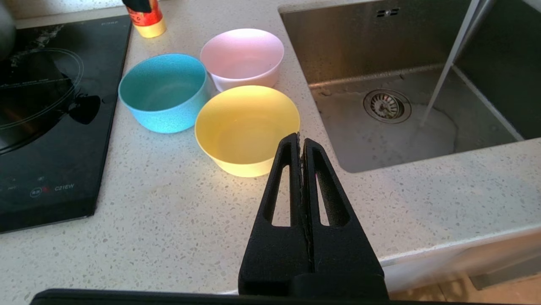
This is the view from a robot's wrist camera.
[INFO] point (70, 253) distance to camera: 0.285 meters
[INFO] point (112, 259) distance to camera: 0.281 meters
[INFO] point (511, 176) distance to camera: 0.315 meters
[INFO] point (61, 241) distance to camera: 0.293 meters
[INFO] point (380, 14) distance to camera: 0.613 meters
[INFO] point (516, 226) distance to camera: 0.283 meters
